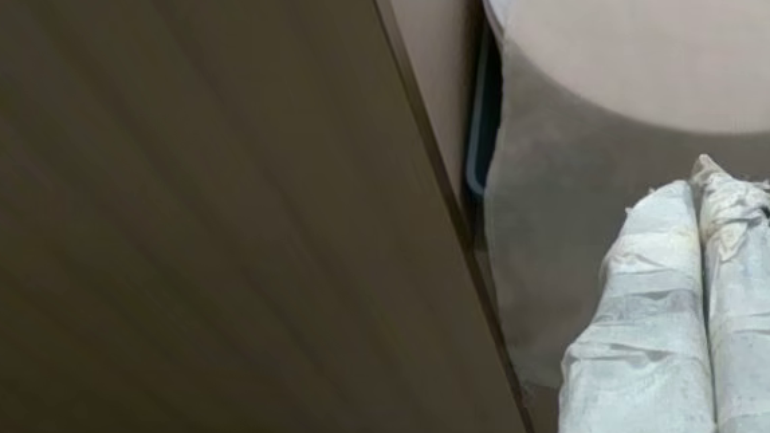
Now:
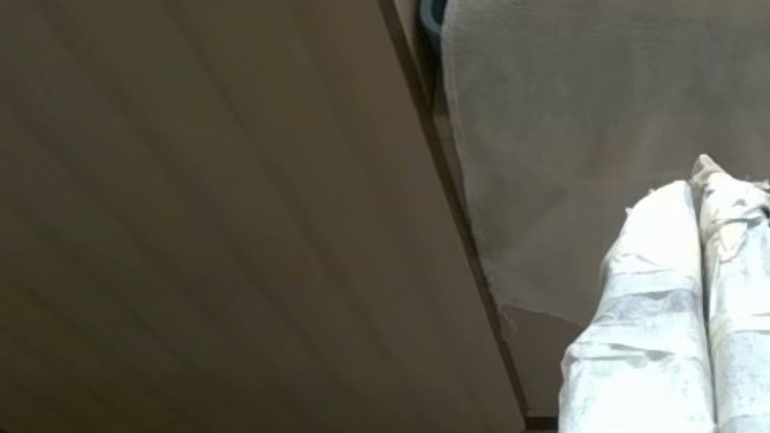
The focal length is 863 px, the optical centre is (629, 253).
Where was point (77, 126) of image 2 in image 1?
[190, 265]
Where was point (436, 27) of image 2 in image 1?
[479, 189]
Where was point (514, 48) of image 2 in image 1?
[542, 205]
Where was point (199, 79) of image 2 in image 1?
[293, 235]
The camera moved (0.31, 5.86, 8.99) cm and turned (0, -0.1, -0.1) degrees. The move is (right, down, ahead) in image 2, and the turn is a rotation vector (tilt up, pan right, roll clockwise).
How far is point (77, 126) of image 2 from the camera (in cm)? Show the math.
Same point in image 1: (190, 265)
Lens distortion: too large to triangulate
Depth by eye: about 35.5 cm
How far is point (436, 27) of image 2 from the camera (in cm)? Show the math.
Same point in image 1: (479, 189)
Lens distortion: small
Without the rotation = (479, 189) rotated by (0, 0.1, 0.1) degrees = (481, 189)
Disparity in y = 189 - 27 = 162 px
Pixels from centre = 189 - 253 = -64 px
Depth = (focal length * move down - pixels from centre * move ahead) / disparity = (863 * 5.86 - (-64) * 8.99) / 162 = (5057.18 - (-575.36)) / 162 = 5632.54 / 162 = 34.8 cm
